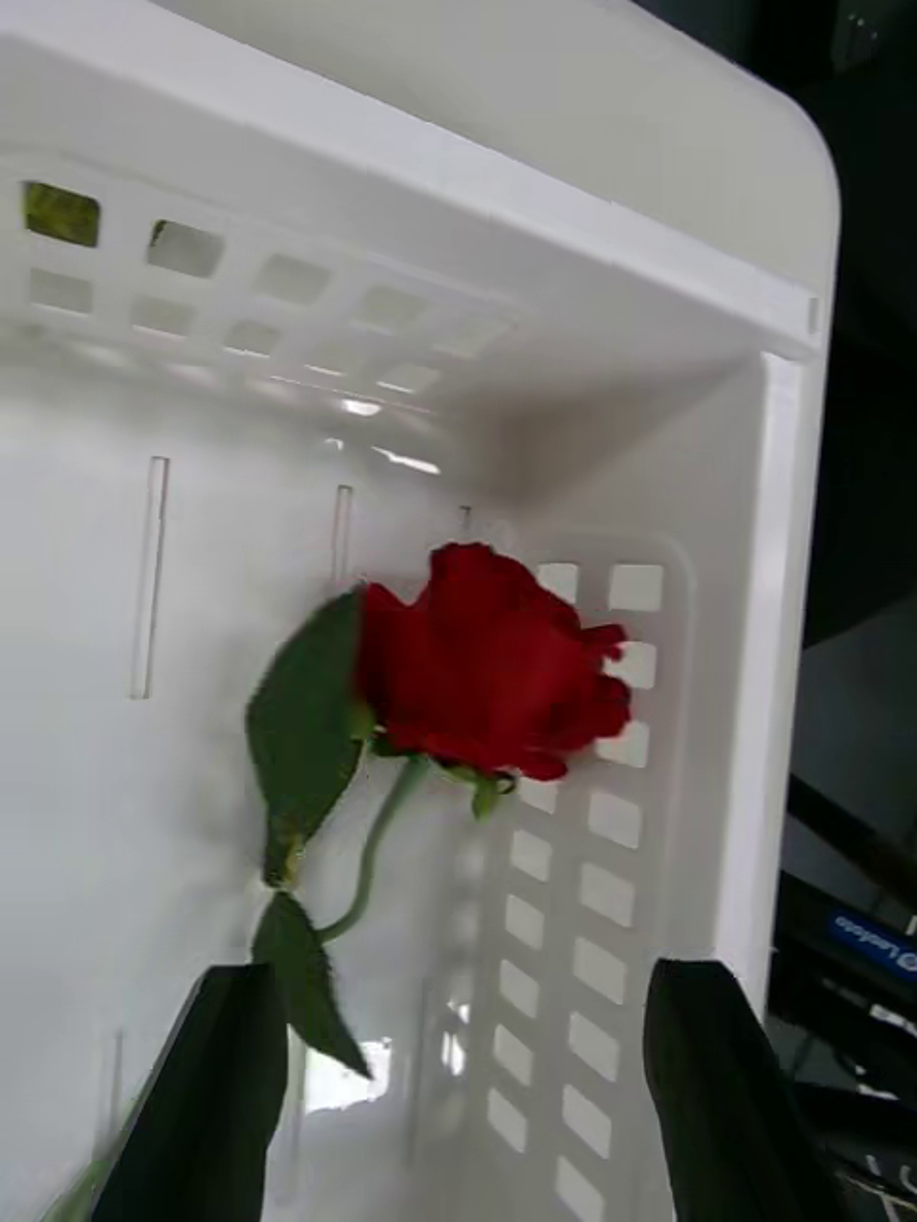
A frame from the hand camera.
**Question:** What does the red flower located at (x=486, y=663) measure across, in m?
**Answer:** 0.070 metres

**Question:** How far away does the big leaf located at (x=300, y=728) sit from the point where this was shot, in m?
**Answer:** 0.226 metres

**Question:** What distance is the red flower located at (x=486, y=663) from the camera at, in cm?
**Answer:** 20.7 centimetres

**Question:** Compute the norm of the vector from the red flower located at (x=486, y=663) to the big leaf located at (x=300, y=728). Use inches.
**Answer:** 2.4 inches

